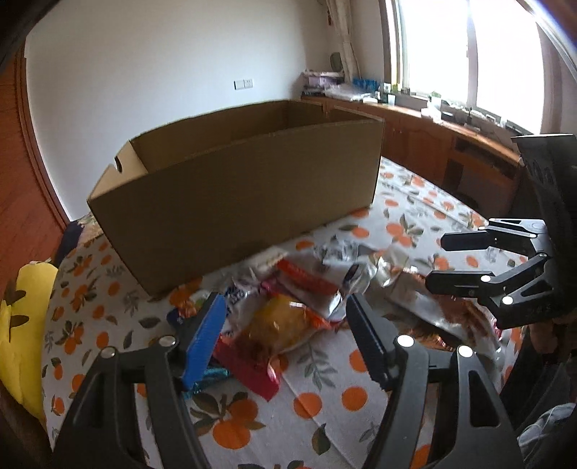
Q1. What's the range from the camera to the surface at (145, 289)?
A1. 0.185 m

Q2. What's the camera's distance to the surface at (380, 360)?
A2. 0.066 m

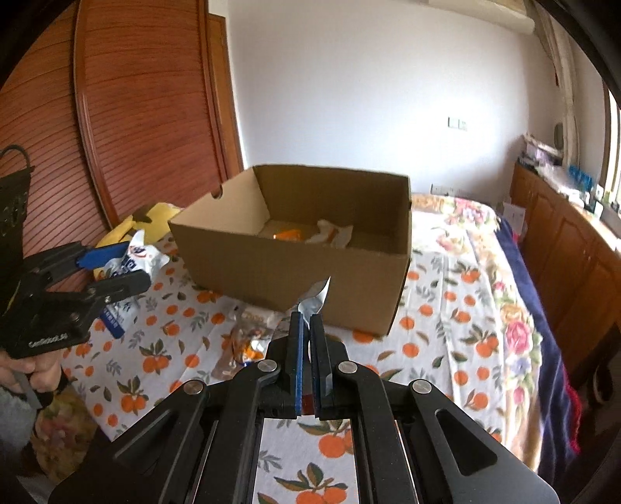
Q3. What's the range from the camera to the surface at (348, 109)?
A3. 1.636 m

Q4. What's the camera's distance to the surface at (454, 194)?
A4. 1.712 m

